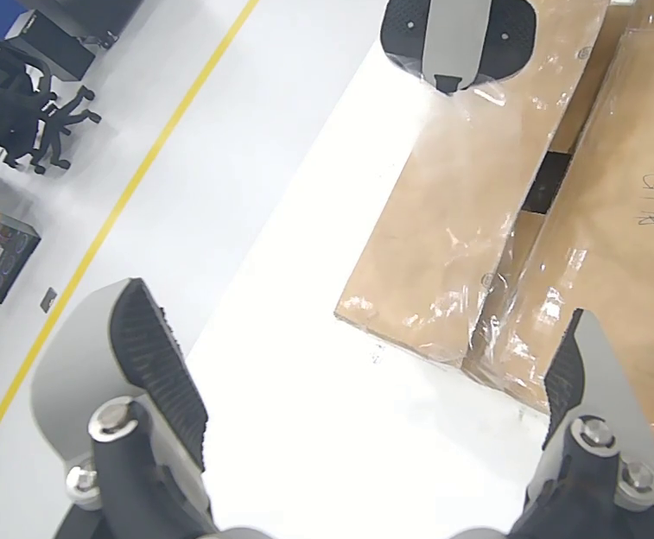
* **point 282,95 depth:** 1890 millimeters
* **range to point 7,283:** 2591 millimeters
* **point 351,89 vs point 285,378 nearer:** point 285,378
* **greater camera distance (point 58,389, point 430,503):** point 430,503
